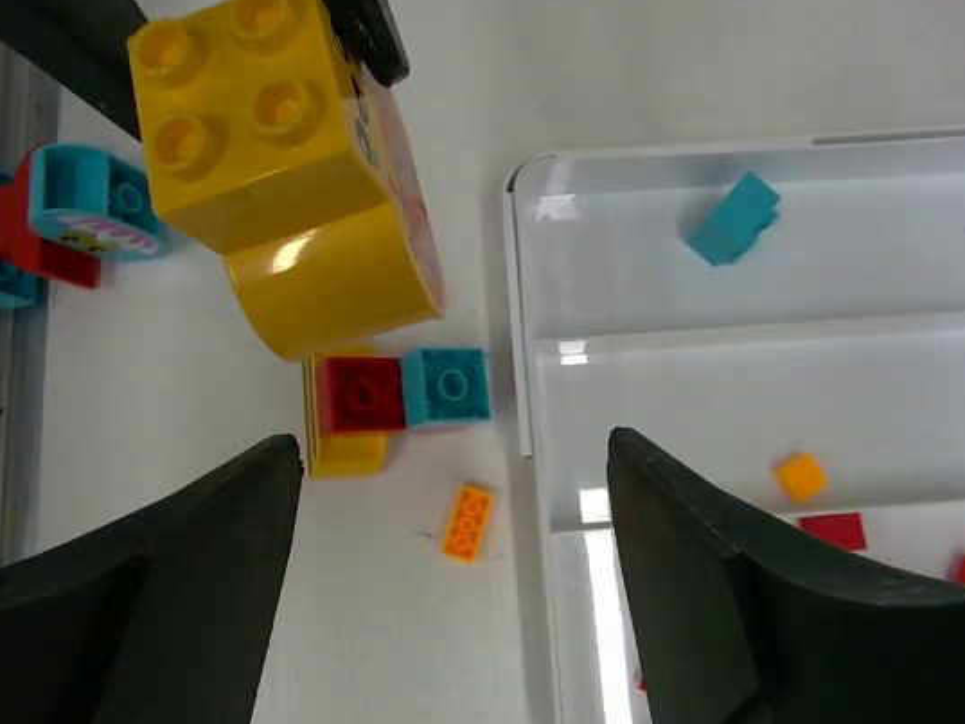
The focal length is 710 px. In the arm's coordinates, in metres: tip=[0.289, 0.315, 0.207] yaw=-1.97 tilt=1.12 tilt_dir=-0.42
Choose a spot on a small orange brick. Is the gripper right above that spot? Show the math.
Small orange brick: pixel (468, 523)
Spot straight below the gripper: (459, 496)
Error right in the image ≈ 0.004 m
Error up in the image ≈ -0.011 m
Image right, in the arm's axes = (cos(yaw), sin(yaw)) = (cos(-1.97), sin(-1.97)) = (-0.389, -0.921)
Image up, in the arm's axes = (-sin(yaw), cos(yaw)) = (0.921, -0.389)
Move = error right × image right + error up × image up = 0.004 × (-0.389, -0.921) + (-0.011) × (0.921, -0.389) = (-0.012, 0.001) m
Goal = tip + move = (0.289, 0.315) + (-0.012, 0.001) = (0.277, 0.316) m
Distance to move = √((-0.012)² + 0.001²) = 0.012 m
Lined up (within 0.02 m)? 0.012 < 0.02, so yes
